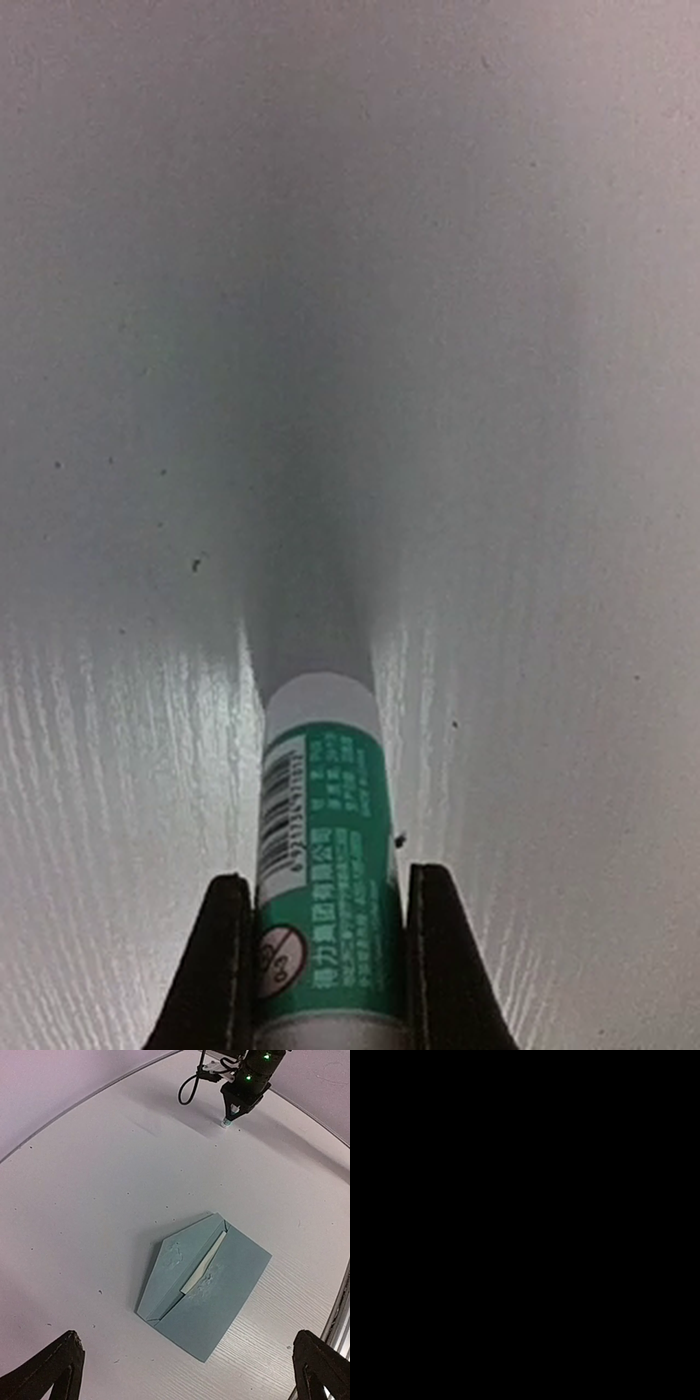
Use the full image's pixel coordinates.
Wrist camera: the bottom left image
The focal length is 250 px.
Is the envelope at (215, 1294) rightward of where the gripper currently is? -> yes
Distance from the end of the fingers to the letter at (203, 1265), please. In mm, please. -> Around 308 mm to the letter at (203, 1265).
Estimate how much forward motion is left before the fingertips draw even with the envelope at (215, 1294). In mm, please. -> 233 mm or so.
